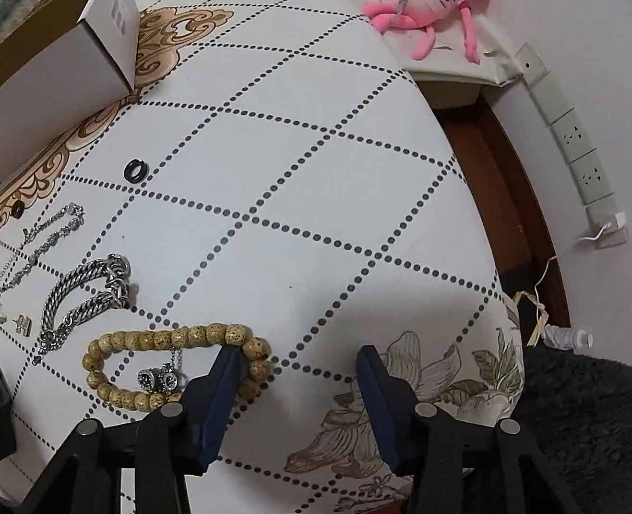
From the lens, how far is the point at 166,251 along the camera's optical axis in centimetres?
12.7

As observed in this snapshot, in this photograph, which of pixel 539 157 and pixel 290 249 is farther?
pixel 539 157

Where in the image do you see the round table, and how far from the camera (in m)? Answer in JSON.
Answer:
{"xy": [324, 191], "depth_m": 0.136}

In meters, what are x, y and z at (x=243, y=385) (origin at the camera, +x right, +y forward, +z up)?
(-0.030, 0.114, -0.054)

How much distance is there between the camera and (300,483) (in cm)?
11.0

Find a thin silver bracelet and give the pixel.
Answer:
(46, 244)

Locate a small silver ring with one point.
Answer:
(159, 379)

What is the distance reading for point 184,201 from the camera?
13.2cm

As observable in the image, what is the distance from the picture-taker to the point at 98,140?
0.136 m

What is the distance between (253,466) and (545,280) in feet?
2.471

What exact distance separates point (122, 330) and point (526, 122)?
0.766m

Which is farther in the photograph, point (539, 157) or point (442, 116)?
point (442, 116)

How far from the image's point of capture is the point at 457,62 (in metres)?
0.465

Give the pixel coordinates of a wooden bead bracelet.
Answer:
[166, 340]

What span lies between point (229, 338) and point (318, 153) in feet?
0.312

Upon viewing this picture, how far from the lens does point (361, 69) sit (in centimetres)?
15.2

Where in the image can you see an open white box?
(36,76)

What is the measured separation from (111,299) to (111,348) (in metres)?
0.025

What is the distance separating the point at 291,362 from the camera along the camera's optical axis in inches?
4.79

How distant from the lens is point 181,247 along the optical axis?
0.128 m

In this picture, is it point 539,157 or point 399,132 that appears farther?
point 539,157

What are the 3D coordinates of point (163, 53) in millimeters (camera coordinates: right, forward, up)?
(-103, 151, 146)

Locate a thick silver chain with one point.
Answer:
(89, 297)
